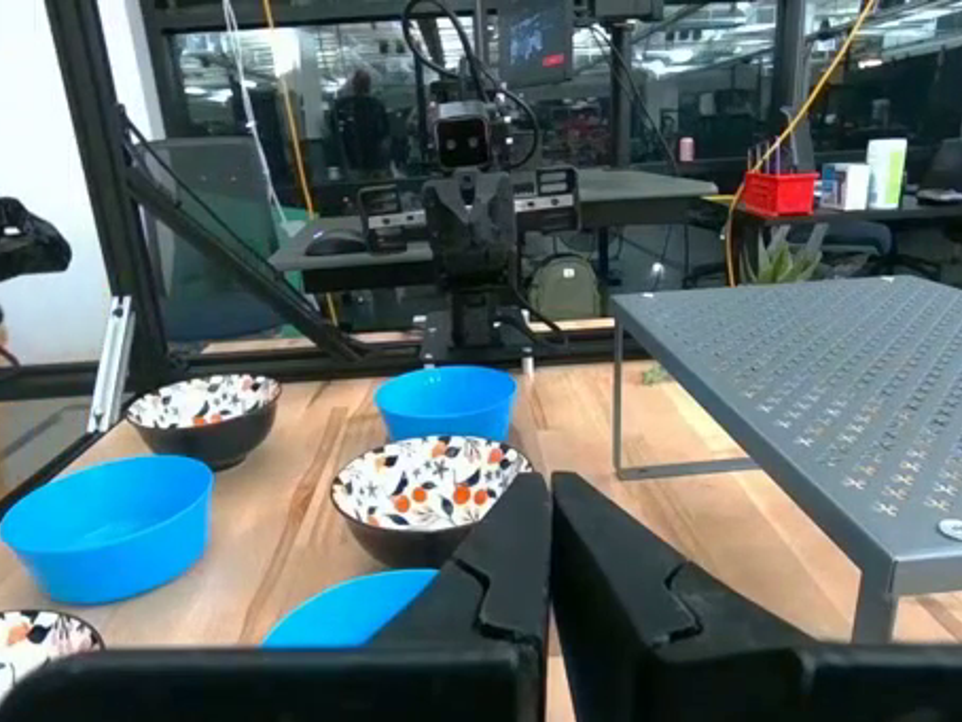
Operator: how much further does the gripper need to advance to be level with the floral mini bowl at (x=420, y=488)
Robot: 0.310 metres
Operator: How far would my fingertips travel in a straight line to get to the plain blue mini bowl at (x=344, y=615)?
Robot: 0.242 metres
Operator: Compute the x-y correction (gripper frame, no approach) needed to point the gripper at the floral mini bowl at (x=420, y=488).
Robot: 0.056 metres left / 0.170 metres down
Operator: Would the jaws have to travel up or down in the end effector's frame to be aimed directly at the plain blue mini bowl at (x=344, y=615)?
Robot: down
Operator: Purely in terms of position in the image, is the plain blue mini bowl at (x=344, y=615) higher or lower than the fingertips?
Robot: lower
